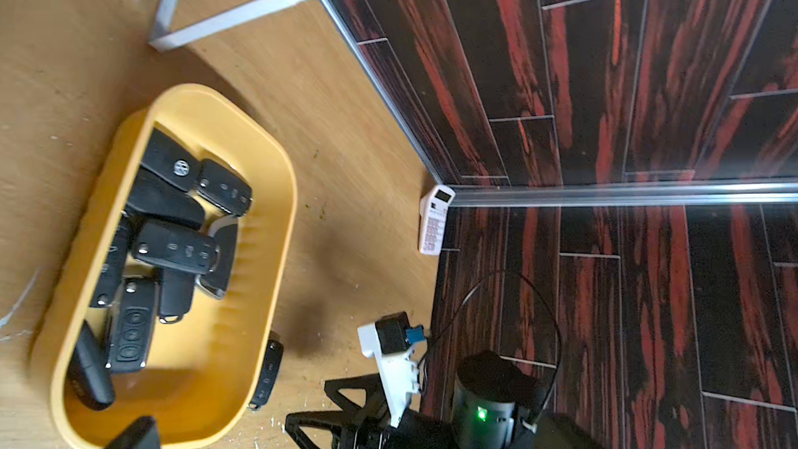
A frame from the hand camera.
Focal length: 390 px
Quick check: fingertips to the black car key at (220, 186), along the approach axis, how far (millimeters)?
284 millimeters.
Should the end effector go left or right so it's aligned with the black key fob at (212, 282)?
Left.
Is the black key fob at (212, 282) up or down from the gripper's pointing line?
Down.
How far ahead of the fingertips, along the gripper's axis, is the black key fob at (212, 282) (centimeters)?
24.1 centimeters.
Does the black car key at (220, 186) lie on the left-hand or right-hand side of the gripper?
Left.
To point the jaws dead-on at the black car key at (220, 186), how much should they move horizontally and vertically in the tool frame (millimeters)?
Left: 119 millimeters, down: 60 millimeters.
